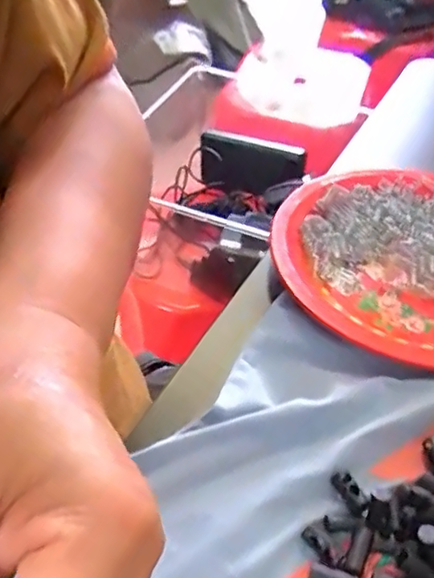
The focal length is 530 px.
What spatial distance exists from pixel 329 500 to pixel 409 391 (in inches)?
2.65

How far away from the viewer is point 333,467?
0.684 feet

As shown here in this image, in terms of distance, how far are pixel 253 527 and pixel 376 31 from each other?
4.913ft

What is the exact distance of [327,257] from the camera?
0.307 meters

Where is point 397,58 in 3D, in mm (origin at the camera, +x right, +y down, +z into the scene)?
(395, -470, 1254)

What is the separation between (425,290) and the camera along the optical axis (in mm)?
291

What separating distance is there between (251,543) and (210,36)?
7.681ft

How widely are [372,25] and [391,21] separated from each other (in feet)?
0.183

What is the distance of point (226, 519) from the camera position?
19.2 centimetres

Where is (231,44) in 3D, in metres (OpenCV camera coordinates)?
(0.077, -0.868, 2.279)

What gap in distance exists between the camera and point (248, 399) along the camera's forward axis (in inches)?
9.14

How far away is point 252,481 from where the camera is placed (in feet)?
0.669

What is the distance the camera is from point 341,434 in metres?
0.218

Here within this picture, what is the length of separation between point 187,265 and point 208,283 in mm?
40

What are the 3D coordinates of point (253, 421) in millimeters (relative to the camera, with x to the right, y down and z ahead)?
(16, 58, 220)

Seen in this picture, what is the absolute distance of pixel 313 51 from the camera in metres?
2.146

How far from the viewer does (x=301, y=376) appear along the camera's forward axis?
0.808ft
